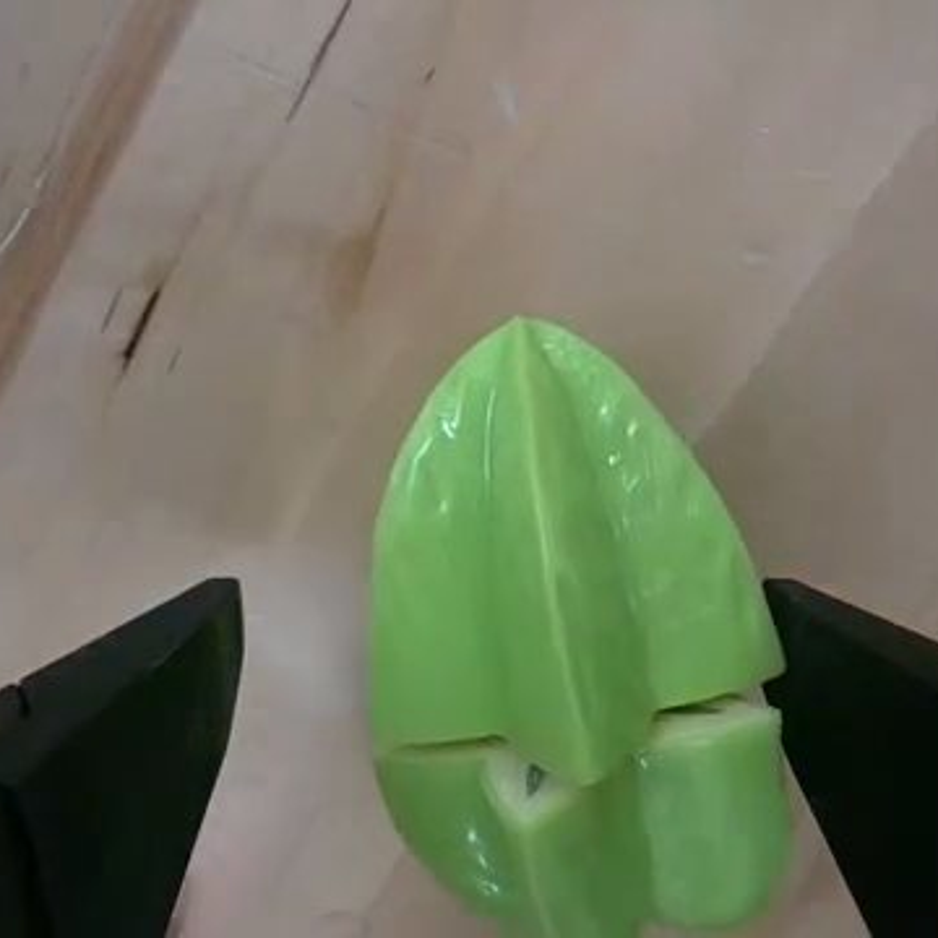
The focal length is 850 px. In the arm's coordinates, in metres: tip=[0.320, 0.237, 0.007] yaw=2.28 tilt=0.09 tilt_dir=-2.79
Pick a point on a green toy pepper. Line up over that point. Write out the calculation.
Green toy pepper: at (577, 746)
Spot straight below the gripper: (518, 624)
Gap right in the image ~ 0.003 m
Gap up in the image ~ -0.004 m
Image right, in the arm's axes = (cos(yaw), sin(yaw)) = (cos(2.28), sin(2.28)) = (-0.651, 0.759)
Image up, in the arm's axes = (-sin(yaw), cos(yaw)) = (-0.759, -0.651)
Move = gap right * image right + gap up * image up = 0.003 * (-0.651, 0.759) + (-0.004) * (-0.759, -0.651) = (0.001, 0.005) m
Target = tip + move = (0.320, 0.237) + (0.001, 0.005) = (0.321, 0.242) m
Distance to move = sqrt(0.001**2 + 0.005**2) = 0.005 m
Lined up to begin with (within 0.02 m)? 0.005 < 0.02, so yes
